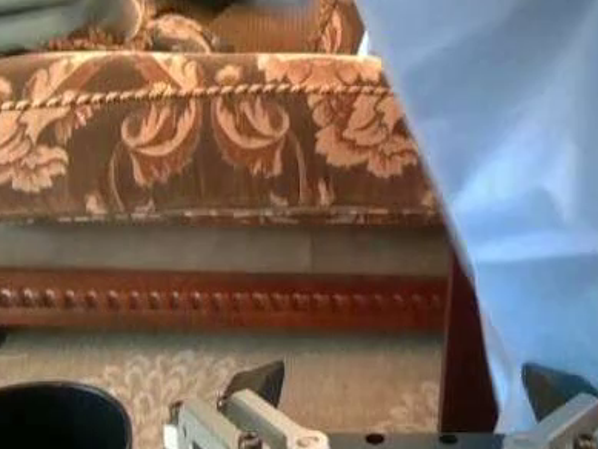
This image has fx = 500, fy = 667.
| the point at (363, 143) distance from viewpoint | 869 millimetres. |
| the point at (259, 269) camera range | 1014 millimetres. |
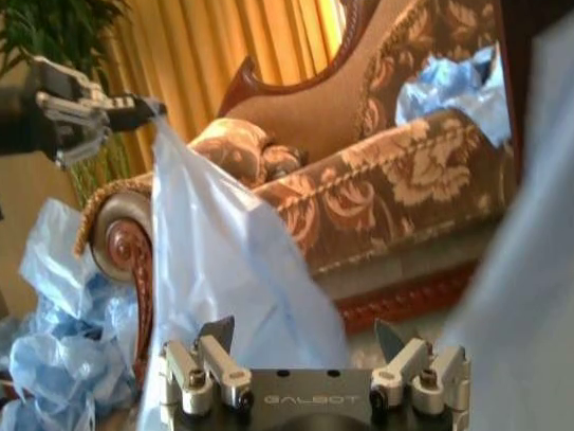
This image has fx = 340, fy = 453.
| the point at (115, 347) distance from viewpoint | 1326 millimetres. |
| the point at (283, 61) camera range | 2462 millimetres. |
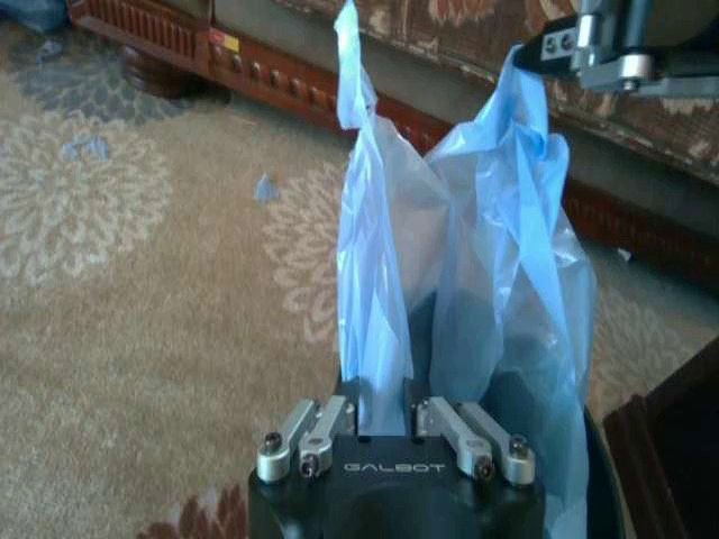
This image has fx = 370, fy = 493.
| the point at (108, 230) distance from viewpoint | 568 millimetres. |
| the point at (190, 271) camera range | 574 millimetres. |
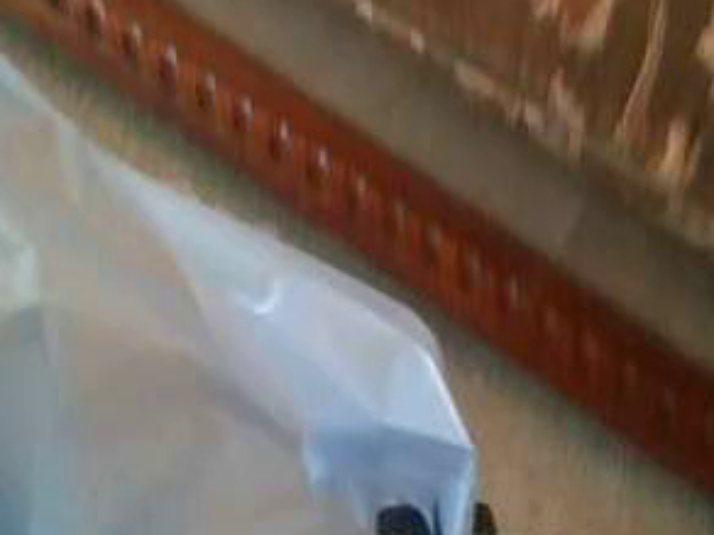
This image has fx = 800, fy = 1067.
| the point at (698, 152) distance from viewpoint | 552 millimetres. |
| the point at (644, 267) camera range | 683 millimetres. |
